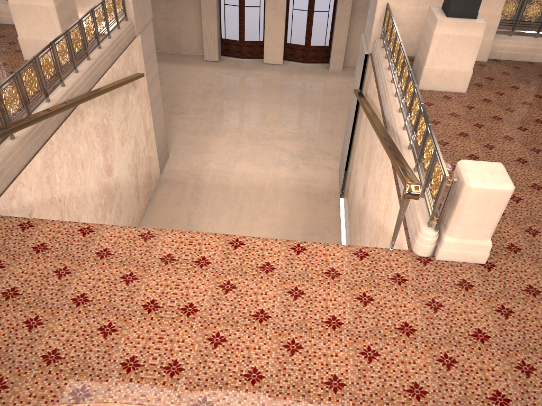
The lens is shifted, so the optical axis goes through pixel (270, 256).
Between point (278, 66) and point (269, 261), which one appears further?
point (278, 66)

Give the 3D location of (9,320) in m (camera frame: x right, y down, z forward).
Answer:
(-1.98, 0.49, 3.52)

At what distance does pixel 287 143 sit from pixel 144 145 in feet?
12.7

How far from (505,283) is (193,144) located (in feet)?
28.5

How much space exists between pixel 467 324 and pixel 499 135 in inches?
133

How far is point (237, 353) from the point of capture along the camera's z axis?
3.40 metres

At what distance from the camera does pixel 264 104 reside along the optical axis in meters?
12.9

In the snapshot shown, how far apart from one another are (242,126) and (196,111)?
1.46 m

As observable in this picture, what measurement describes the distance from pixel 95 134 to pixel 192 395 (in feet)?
16.0

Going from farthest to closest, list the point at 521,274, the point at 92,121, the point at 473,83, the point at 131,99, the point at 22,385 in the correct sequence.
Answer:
the point at 131,99 → the point at 473,83 → the point at 92,121 → the point at 521,274 → the point at 22,385

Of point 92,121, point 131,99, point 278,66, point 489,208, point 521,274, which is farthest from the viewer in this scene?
point 278,66

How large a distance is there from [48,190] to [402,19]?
593 centimetres

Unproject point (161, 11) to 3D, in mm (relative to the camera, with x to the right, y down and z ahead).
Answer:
(-3424, -7651, 14538)

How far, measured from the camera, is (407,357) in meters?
3.43

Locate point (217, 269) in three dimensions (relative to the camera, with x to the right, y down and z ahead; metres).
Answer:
(-0.46, 0.11, 4.01)

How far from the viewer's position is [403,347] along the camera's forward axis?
3.50 m

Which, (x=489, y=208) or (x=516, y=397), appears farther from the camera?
(x=489, y=208)

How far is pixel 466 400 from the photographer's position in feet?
10.5

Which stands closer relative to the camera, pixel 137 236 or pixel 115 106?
pixel 137 236

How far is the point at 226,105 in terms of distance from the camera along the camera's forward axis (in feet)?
41.8

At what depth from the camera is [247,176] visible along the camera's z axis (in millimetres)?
10327

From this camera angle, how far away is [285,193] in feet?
32.5

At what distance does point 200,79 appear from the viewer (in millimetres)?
13953
